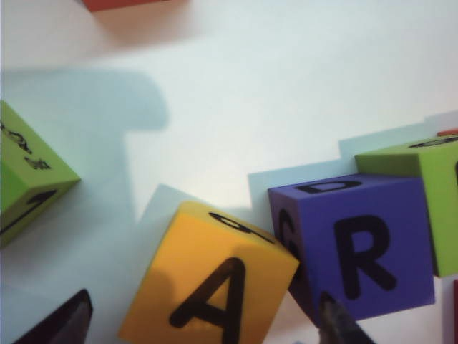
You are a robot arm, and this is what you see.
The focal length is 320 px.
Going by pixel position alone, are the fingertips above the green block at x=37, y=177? no
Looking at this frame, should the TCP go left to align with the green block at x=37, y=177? yes
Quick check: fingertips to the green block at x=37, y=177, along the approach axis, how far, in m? 0.039
